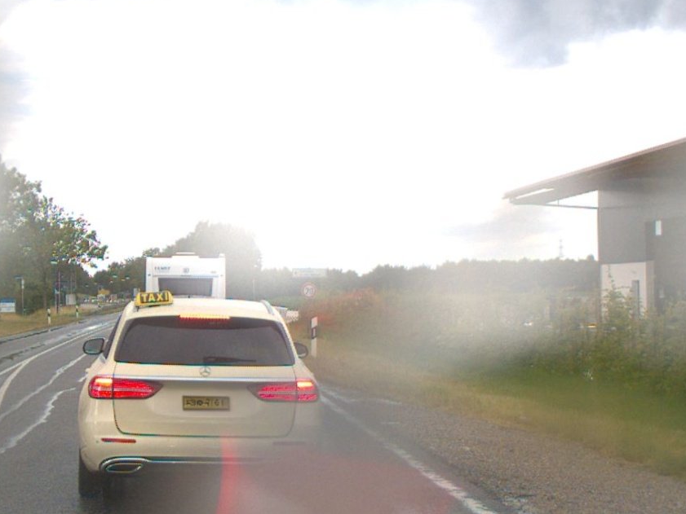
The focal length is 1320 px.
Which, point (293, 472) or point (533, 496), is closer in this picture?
point (293, 472)

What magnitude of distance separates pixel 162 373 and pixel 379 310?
42779mm

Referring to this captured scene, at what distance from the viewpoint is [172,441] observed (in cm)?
884

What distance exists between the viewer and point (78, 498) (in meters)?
8.90

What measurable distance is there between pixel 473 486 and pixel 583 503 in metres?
0.96

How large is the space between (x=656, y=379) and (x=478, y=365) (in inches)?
381

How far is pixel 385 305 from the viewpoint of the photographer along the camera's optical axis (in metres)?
50.5

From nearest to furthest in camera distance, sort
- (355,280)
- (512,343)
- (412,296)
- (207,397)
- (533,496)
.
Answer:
(207,397)
(533,496)
(512,343)
(412,296)
(355,280)

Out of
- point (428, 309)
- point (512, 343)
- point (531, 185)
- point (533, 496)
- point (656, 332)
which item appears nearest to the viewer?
point (533, 496)

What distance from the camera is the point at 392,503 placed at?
9693mm

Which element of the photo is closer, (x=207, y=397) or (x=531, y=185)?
(x=207, y=397)

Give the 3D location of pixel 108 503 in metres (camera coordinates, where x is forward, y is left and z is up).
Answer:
(8.83, 1.59, -1.61)

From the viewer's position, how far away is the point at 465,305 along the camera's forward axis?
123ft

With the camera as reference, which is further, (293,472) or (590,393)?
(590,393)

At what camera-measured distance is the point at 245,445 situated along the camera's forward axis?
8.90 metres

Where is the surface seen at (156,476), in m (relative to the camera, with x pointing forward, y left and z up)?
(8.83, 1.27, -1.42)

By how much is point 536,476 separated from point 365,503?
127 inches

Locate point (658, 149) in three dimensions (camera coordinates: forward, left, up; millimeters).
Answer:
(53907, -12367, 4028)

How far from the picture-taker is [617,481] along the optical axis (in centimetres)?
1248

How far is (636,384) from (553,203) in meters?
54.4

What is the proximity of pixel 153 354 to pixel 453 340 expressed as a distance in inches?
1125

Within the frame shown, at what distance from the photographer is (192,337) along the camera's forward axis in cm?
897

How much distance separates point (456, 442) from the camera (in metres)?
14.8
